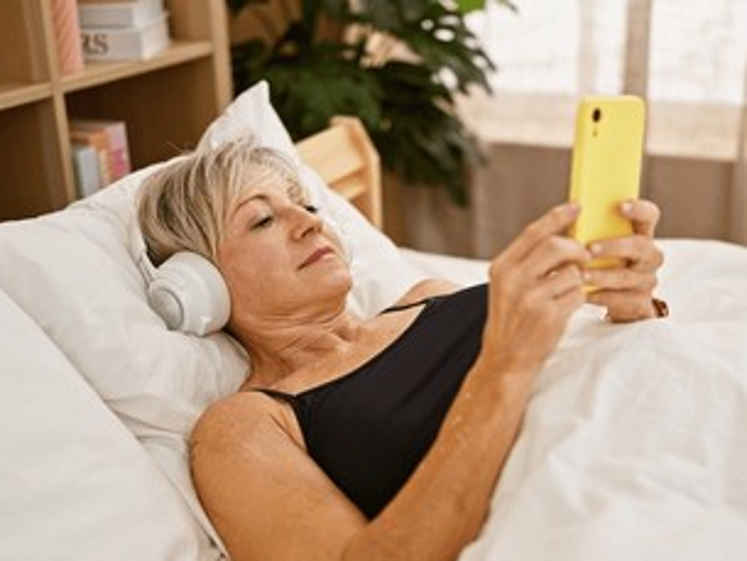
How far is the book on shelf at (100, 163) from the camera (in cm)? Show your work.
Edge pixels: (86, 120), (86, 196)
Real size ≈ 13.4 cm
Apparent size = 196 − 120 = 76 px
Focal length ≈ 1030 px
Distance from the camera = focal length × real size ÷ apparent size = 1030 × 13.4 ÷ 76 = 181.6 cm
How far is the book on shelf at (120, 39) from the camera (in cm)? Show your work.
Edge pixels: (83, 50), (168, 33)
Real size ≈ 15.5 cm
Apparent size = √((168 − 83)² + (50 − 33)²) = 87 px
Distance from the camera = focal length × real size ÷ apparent size = 1030 × 15.5 ÷ 87 = 183.5 cm
